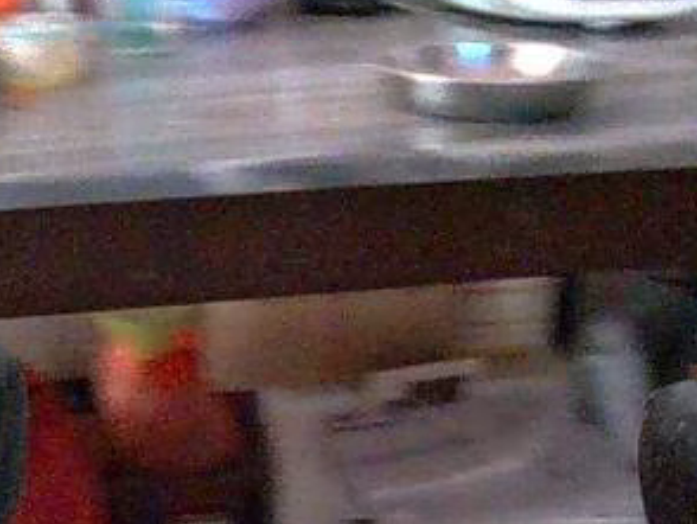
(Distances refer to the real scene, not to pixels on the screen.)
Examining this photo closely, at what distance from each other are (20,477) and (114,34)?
768mm

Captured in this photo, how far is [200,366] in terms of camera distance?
44.49 inches

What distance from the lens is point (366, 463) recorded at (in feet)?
3.42

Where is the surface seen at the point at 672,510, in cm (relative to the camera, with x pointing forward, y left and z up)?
(9.7, -3.3, -2.5)

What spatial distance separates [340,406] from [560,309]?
330mm

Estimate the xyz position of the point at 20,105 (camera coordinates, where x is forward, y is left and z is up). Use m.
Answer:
(0.676, 0.235, 0.112)

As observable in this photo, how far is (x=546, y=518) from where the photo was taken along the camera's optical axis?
99.2cm

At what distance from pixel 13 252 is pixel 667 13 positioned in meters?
0.69

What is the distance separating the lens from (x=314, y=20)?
1.04m

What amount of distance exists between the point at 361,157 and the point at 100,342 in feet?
2.28

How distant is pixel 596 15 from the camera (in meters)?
0.94

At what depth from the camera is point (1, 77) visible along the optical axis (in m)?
0.71

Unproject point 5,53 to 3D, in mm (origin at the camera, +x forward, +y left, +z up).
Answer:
(697, 252, 153)

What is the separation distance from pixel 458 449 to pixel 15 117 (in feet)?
2.06

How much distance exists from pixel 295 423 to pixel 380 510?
19.8 centimetres

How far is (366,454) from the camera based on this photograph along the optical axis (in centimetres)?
105.7

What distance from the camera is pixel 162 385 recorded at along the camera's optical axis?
1.12 m

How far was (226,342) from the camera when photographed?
3.591 ft
